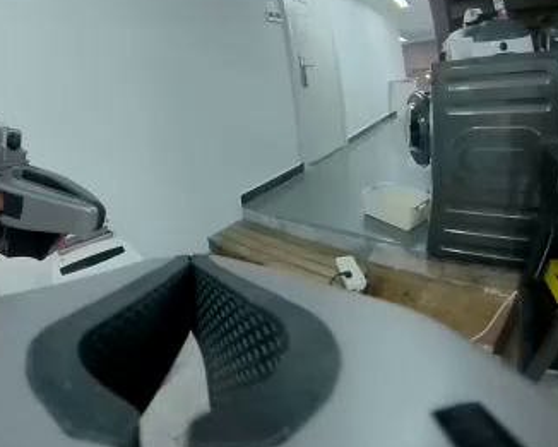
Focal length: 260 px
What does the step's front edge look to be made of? Wood
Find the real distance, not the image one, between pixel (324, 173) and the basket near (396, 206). approx. 3.6 ft
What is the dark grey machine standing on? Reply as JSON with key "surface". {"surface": "raised grey floor"}
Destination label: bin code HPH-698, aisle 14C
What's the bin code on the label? HPH-698
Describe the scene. A gripper with dark, textured fingers is in the foreground, holding something pale. Beyond it, a dark grey front-loading machine with its round door open stands on a raised grey floor near a whitish bin. A pale wall with a closed door runs along the left and back.
